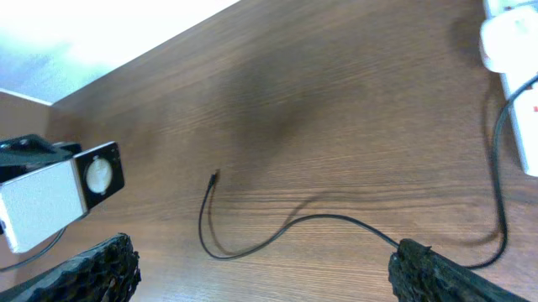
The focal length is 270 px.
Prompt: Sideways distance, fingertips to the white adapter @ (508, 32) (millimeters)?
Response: Right by 218 millimeters.

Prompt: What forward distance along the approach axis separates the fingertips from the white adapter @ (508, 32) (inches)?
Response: 7.7 inches.

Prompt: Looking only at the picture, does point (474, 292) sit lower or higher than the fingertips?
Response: Lower.

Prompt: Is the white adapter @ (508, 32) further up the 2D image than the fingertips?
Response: Yes.

